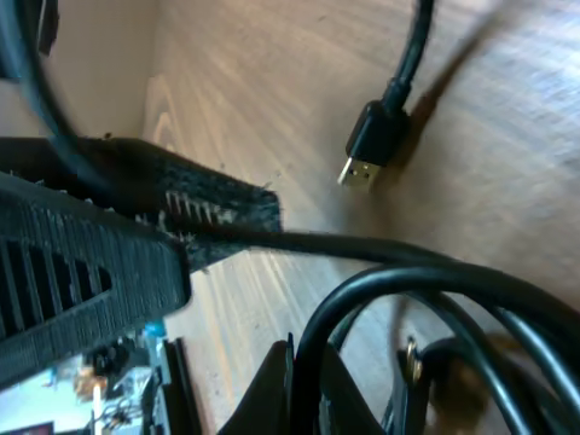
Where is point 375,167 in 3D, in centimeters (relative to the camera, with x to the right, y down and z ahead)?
(3.0, -1.8, 13.8)

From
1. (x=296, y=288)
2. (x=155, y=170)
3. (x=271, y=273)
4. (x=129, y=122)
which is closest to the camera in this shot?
(x=155, y=170)

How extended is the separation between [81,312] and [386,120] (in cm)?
9.8

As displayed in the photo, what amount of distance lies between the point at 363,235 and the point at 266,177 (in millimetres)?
92

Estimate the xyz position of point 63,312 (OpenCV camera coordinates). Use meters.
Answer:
(-0.044, 0.019, 0.078)

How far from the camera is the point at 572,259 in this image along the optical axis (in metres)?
0.08

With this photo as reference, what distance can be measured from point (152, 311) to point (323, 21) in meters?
0.15

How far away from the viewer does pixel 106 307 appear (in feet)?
0.25

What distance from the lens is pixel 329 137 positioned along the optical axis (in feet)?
0.56

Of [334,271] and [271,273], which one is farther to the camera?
[271,273]

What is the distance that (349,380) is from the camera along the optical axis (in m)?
0.07

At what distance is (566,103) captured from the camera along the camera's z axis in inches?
3.37

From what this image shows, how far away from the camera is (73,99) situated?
1.924 ft

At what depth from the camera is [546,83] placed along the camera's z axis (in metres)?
0.09

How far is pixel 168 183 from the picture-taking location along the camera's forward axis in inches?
5.61

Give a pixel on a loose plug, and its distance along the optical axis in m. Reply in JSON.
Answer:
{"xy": [369, 144], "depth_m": 0.129}

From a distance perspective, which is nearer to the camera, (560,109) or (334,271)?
(560,109)

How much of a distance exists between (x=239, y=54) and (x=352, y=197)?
0.532ft
